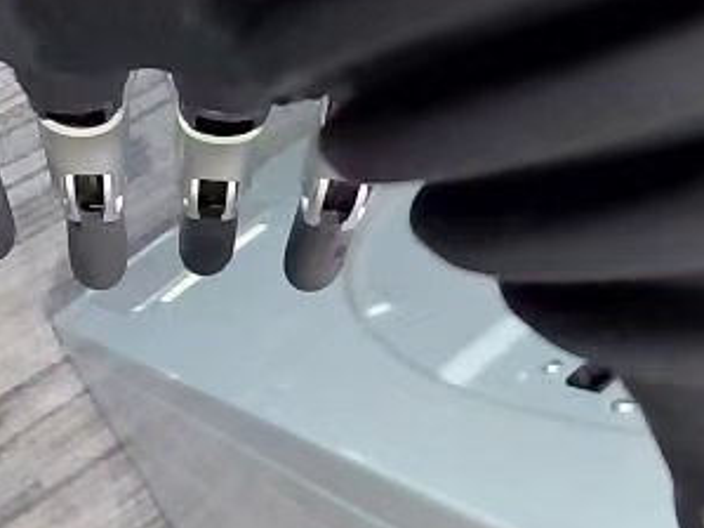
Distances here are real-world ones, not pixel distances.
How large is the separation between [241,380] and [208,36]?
0.273 m

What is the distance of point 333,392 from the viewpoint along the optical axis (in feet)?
0.930

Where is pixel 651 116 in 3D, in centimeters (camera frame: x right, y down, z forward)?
(1.8, -0.9, 4.9)

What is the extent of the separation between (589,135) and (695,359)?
0.018 metres

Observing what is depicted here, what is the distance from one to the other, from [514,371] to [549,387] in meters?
0.016

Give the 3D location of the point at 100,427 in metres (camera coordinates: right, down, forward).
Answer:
(-0.243, 0.156, 0.643)

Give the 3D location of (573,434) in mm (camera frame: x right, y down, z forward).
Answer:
(66, 52, 221)

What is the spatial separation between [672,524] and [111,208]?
0.157 metres

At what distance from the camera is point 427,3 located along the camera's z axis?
51 mm

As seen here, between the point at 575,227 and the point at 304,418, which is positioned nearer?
the point at 575,227

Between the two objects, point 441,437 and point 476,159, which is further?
point 441,437

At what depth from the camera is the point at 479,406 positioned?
0.246m

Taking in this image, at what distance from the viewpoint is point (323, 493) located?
28.7 cm

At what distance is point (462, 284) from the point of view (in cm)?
31.1

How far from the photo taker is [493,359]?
26.4 cm

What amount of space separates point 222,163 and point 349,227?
3.1 centimetres

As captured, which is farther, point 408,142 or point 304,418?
point 304,418

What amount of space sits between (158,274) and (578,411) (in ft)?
1.318

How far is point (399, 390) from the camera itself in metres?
0.269

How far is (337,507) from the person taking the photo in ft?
0.932

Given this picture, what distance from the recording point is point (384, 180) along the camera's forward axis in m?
0.067
